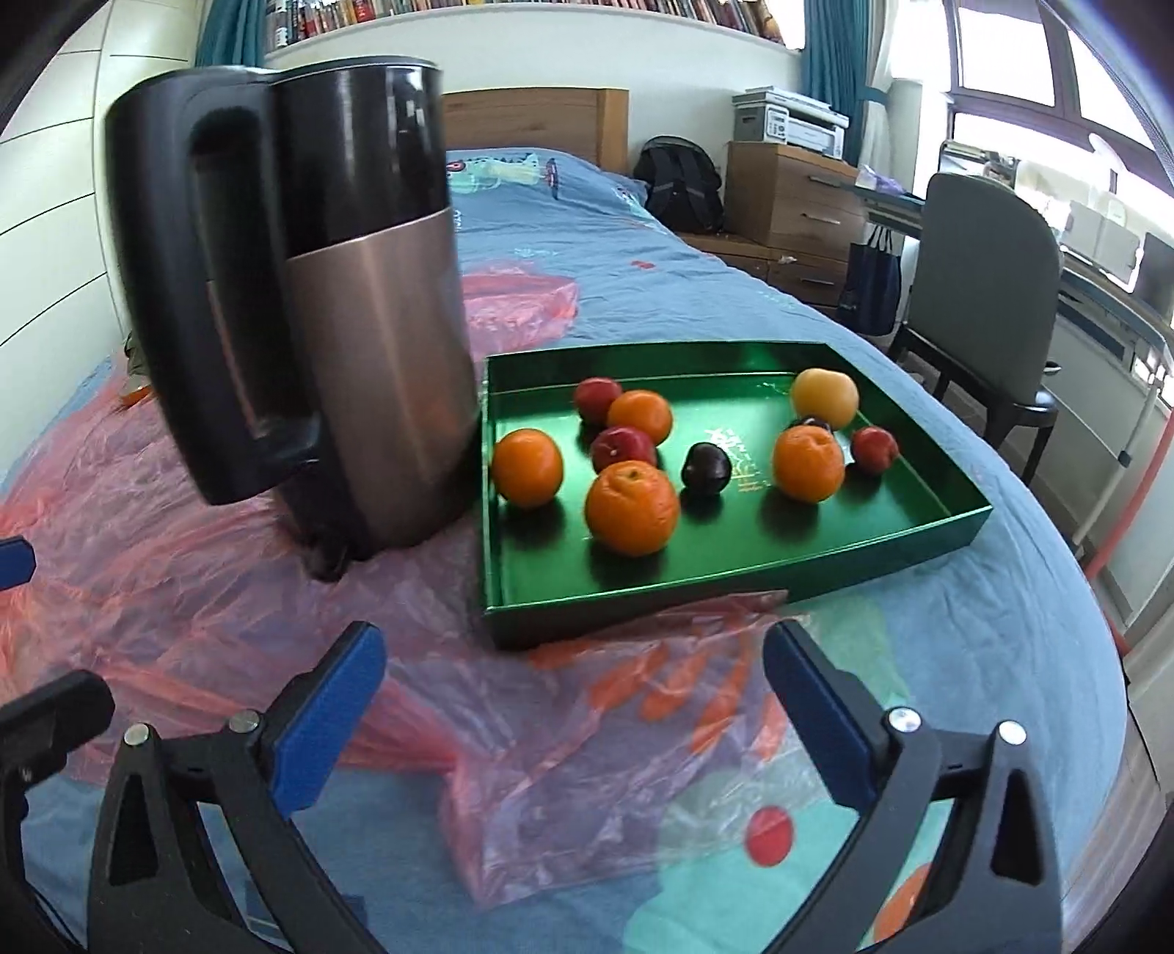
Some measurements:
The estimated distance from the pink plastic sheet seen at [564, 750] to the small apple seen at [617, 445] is 15.2 centimetres.
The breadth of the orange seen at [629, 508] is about 4.3 centimetres.
